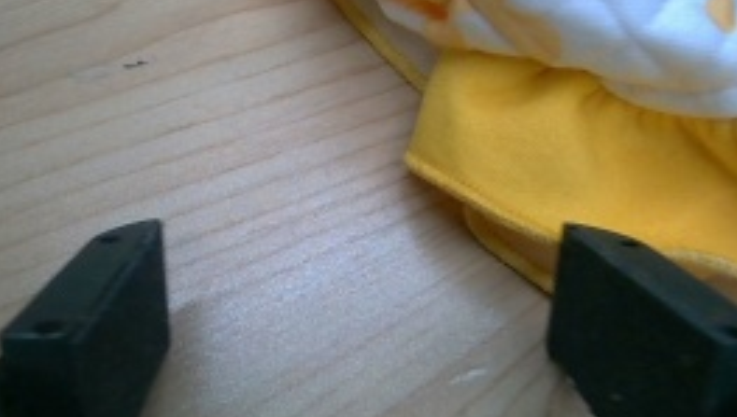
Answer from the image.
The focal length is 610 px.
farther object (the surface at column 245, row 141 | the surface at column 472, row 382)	the surface at column 245, row 141
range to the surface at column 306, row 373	10.1 cm
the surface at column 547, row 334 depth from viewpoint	10.6 cm
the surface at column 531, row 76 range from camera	11.2 cm
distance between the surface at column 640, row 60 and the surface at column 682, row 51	0.6 cm
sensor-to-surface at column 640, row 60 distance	10.0 cm
